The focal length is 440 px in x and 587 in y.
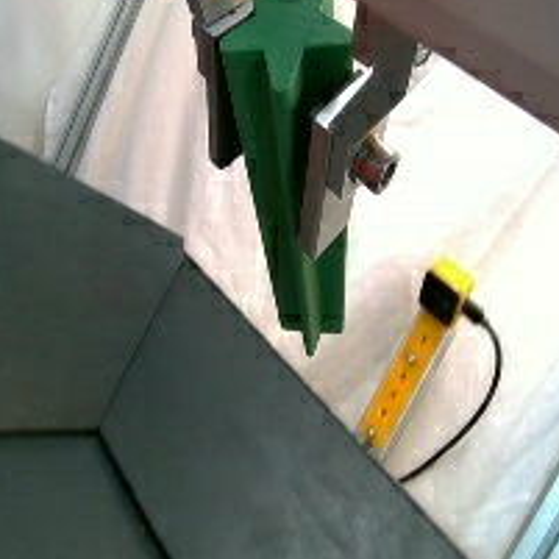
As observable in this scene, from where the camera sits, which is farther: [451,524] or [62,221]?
[451,524]

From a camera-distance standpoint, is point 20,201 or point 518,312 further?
point 518,312

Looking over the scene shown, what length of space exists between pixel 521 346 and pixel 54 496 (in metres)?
0.493

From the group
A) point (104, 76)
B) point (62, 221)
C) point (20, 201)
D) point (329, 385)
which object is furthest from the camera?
point (104, 76)

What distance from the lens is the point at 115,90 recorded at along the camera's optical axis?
2.955 feet

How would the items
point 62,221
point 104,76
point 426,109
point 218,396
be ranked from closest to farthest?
point 62,221, point 218,396, point 426,109, point 104,76

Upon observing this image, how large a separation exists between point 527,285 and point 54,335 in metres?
0.518

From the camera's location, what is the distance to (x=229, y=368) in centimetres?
51.0

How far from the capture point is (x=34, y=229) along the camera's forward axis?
0.413m

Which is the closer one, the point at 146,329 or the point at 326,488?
the point at 326,488

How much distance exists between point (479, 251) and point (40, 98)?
86.5 cm

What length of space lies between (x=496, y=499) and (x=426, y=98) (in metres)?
0.398

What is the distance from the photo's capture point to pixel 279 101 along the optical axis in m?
0.116

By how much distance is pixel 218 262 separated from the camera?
26.22 inches

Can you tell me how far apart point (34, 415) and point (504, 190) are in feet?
1.845

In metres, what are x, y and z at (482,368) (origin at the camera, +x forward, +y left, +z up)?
(0.527, -0.237, -0.078)

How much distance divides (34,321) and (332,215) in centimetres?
36.9

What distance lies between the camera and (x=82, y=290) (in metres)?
0.454

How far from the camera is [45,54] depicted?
86.3 cm

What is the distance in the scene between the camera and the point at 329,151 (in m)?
0.114

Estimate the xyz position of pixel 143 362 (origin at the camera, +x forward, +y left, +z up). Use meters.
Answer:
(0.506, 0.162, -0.074)

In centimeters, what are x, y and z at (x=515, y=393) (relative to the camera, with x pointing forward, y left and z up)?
(49.9, -26.0, -9.4)

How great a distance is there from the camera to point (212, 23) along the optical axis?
0.128 m
